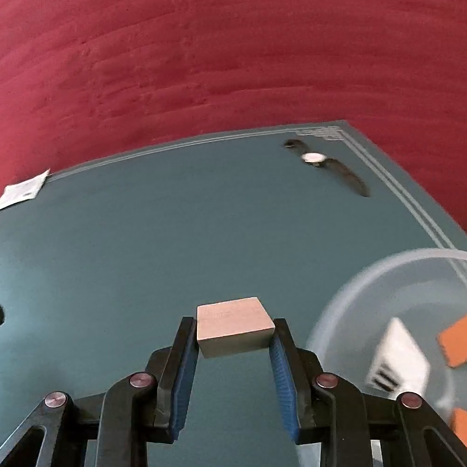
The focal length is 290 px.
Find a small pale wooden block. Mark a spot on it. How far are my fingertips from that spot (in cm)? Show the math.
Where the fingertips would meet: at (235, 329), depth ≈ 12.9 cm
Small pale wooden block: at (233, 326), depth ≈ 11.2 cm
Forward = object depth - fingertip depth = 11.2 - 12.9 = -1.7 cm
Right of the fingertips ≈ -0.1 cm
Down from the fingertips ≈ -0.6 cm
Total distance = √(forward² + right² + down²) = √((-1.7)² + (-0.1)² + (-0.6)²) = 1.8 cm
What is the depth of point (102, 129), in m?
0.505
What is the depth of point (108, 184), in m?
0.428
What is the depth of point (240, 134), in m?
0.501
